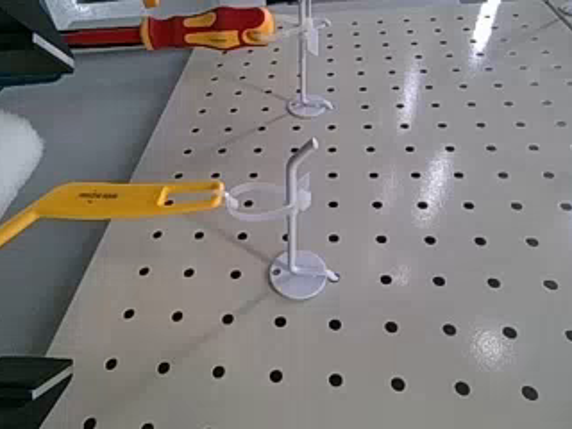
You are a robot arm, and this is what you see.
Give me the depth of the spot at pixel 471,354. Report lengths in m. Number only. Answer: 0.192
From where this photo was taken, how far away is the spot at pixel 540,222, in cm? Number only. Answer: 24.4
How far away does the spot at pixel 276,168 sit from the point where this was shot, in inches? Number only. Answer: 11.4
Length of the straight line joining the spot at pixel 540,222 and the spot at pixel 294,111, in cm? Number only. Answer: 19.8
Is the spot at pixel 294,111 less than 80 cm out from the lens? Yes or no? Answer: Yes
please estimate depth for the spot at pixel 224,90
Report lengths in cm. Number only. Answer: 37.2
